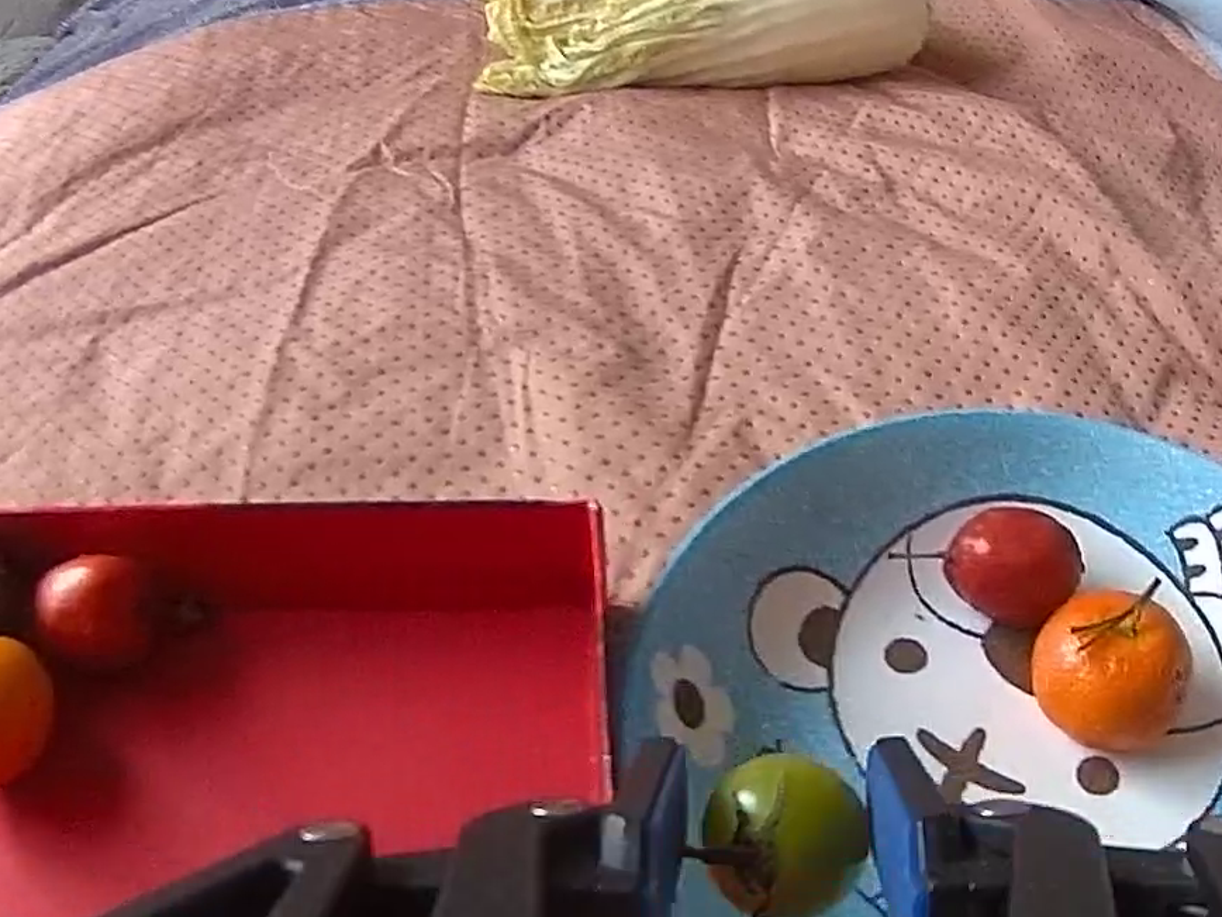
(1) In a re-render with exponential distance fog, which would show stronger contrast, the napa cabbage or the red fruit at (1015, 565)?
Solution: The red fruit.
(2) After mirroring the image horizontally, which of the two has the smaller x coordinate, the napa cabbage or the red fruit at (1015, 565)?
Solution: The red fruit.
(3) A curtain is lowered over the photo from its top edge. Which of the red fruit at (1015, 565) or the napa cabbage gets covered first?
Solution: The napa cabbage.
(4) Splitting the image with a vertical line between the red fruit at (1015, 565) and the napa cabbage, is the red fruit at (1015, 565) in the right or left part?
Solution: Right.
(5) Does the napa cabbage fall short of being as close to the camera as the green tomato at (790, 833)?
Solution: Yes.
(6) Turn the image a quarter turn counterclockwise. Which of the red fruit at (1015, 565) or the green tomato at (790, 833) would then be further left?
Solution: The red fruit.
